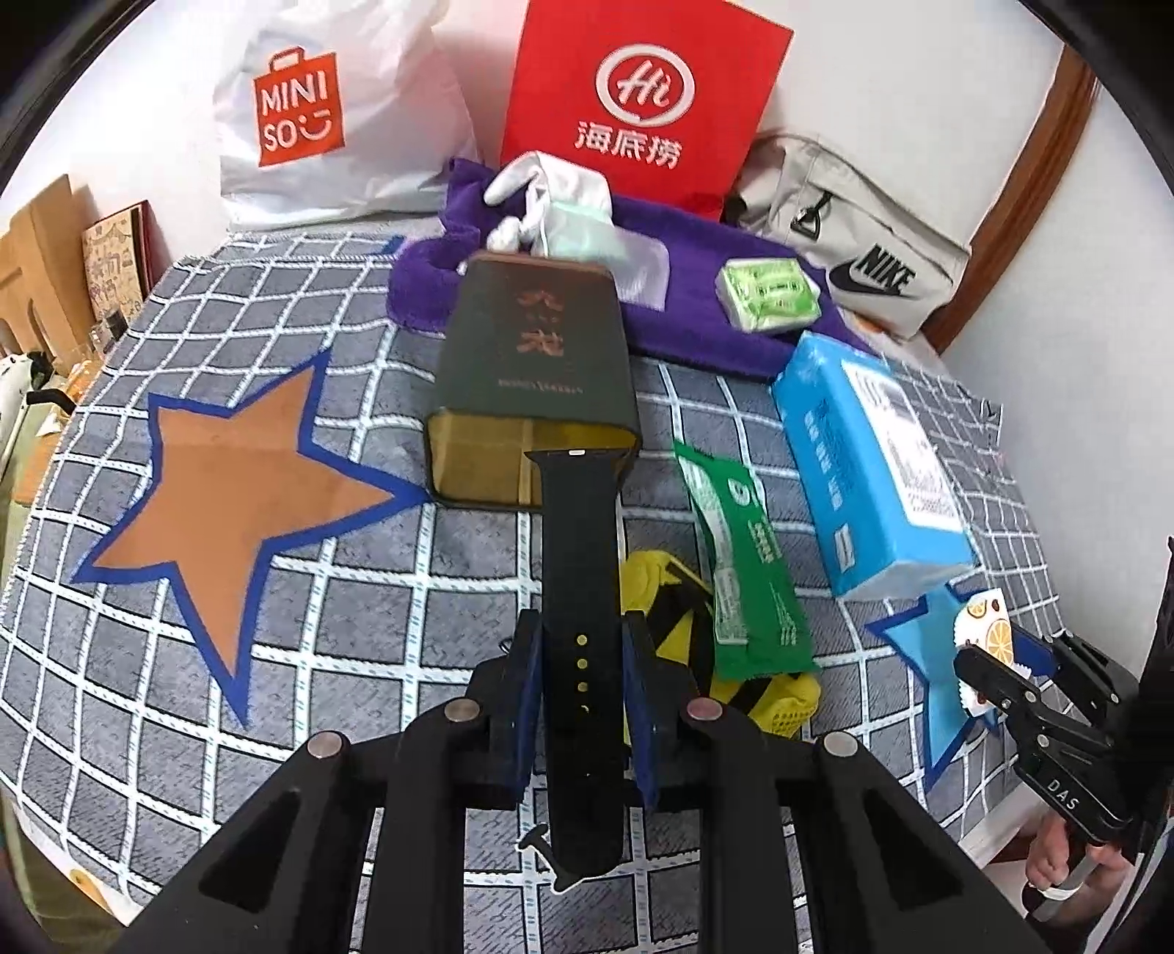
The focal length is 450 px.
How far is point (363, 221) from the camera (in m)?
0.305
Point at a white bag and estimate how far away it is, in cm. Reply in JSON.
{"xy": [890, 266], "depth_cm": 36.9}
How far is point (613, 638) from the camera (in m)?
0.113
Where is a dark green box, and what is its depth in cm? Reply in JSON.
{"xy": [532, 372], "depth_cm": 16.0}
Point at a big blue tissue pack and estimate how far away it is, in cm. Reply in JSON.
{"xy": [886, 518], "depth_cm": 18.0}
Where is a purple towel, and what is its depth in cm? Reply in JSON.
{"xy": [695, 332], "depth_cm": 25.5}
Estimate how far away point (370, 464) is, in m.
0.194
